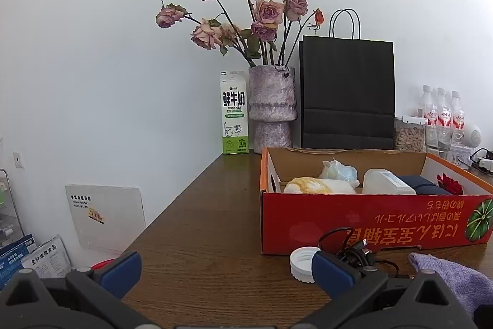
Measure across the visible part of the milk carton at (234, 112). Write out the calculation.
Actual span ≈ 7.2 cm
Endpoints: (221, 113), (247, 112)
Apparent span = √((247 - 221)² + (113 - 112)²) = 26 px
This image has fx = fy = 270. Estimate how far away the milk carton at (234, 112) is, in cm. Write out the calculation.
Distance = focal length × actual span / apparent span = 270 × 7.2 / 26 = 74.8 cm
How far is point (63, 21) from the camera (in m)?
0.838
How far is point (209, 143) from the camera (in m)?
0.882
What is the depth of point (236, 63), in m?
0.777
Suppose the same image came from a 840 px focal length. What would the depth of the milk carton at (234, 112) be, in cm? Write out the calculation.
Distance = focal length × actual span / apparent span = 840 × 7.2 / 26 = 232.6 cm
